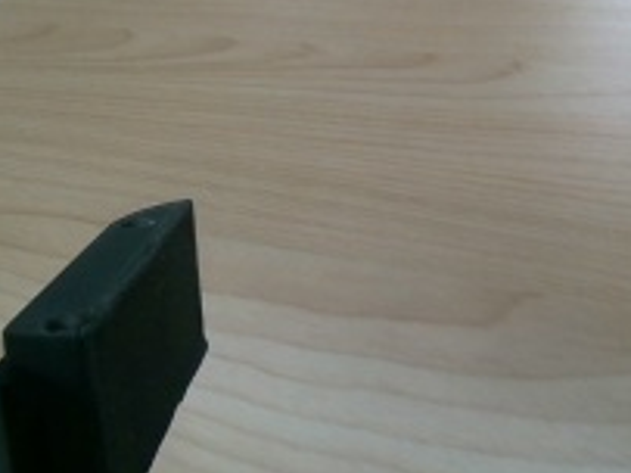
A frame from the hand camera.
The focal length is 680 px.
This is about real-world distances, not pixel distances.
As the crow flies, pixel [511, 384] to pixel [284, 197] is 95 mm.
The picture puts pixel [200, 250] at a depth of 220 mm.
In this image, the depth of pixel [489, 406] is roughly 171 mm.
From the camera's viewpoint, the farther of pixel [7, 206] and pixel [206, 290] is pixel [7, 206].
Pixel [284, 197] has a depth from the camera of 225 mm.
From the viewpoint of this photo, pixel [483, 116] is 229 mm away.
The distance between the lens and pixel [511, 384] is 174 mm.
